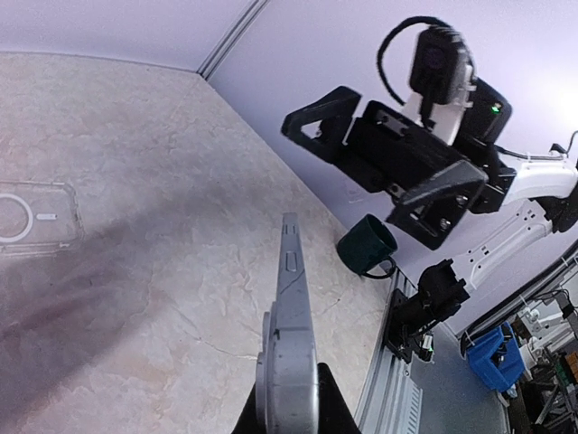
So how far away from us is the surface at (413,244) in this picture? Tell me briefly.
Answer: About 74.8 cm from the camera.
Along the viewing direction, how far away is the surface at (543,339)? Answer in a sentence.
Answer: The surface at (543,339) sits about 98.4 cm away.
what is distance of the surface at (41,308) to the camera
Tell me briefly.
Answer: Depth: 18.8 cm.
Which is closer to where the photo was taken from, the surface at (14,208) or the surface at (220,131)? Tell me briefly.
Answer: Looks like the surface at (14,208).
how far away is the surface at (385,284) from the camera in this shot
Tell me briefly.
Answer: Estimated at 65.5 cm.
Estimate the distance between the camera and the surface at (476,291). Tell me briefly.
Answer: 70.7 cm or so.
